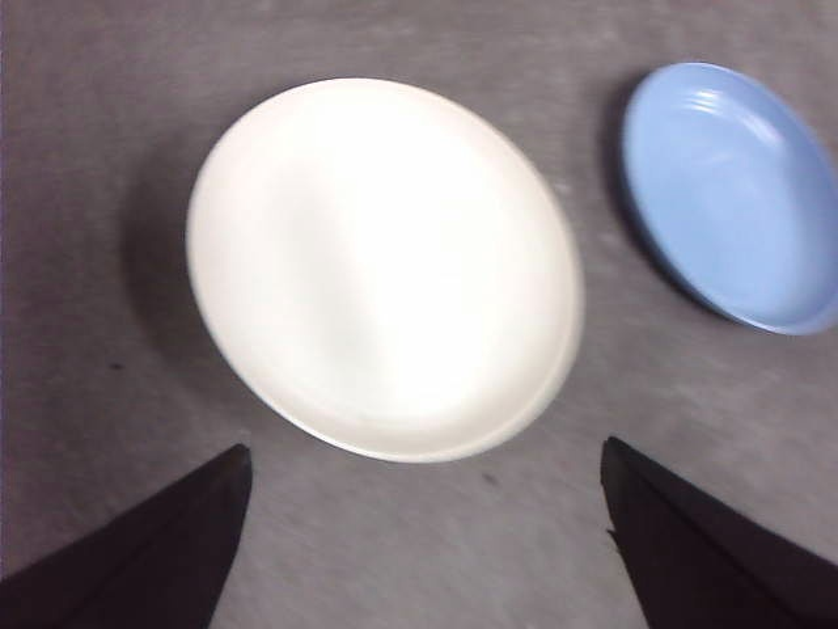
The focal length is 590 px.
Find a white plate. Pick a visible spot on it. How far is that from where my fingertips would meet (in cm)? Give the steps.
Where the fingertips would meet: pixel (433, 458), depth ≈ 12.3 cm
White plate: pixel (382, 252), depth ≈ 31.9 cm
Ahead = object depth - fingertip depth = 31.9 - 12.3 = 19.6 cm
Right of the fingertips ≈ -2.6 cm
Down from the fingertips ≈ -6.4 cm
Total distance = sqrt(ahead^2 + right^2 + down^2) = sqrt(19.6^2 + (-2.6)^2 + (-6.4)^2) = 20.8 cm
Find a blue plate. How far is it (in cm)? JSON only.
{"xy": [731, 182], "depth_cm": 43.3}
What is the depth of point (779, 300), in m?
0.417
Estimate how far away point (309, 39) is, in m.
0.342
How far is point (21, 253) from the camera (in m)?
0.258
